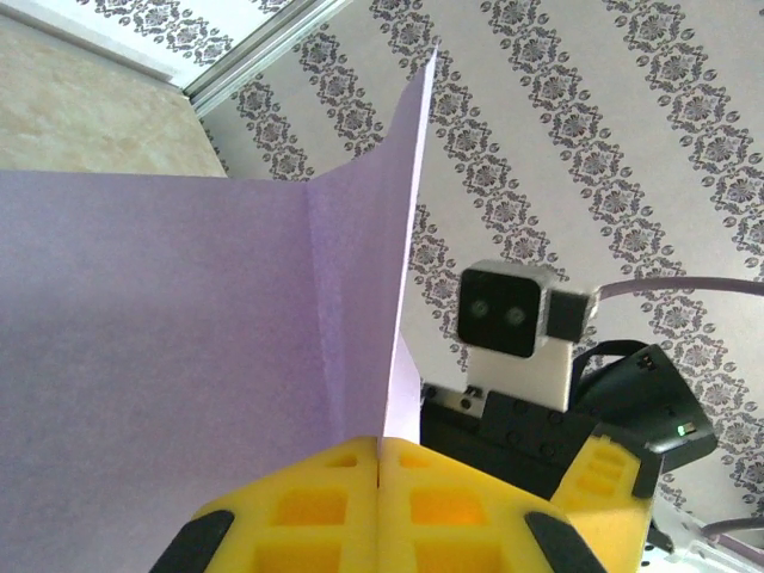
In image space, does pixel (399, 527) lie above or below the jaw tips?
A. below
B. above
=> A
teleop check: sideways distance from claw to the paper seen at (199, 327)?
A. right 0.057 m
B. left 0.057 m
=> B
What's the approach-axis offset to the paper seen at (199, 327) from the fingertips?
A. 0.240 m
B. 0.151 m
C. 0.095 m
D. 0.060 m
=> D
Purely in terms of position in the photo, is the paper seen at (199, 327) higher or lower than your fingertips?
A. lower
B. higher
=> B
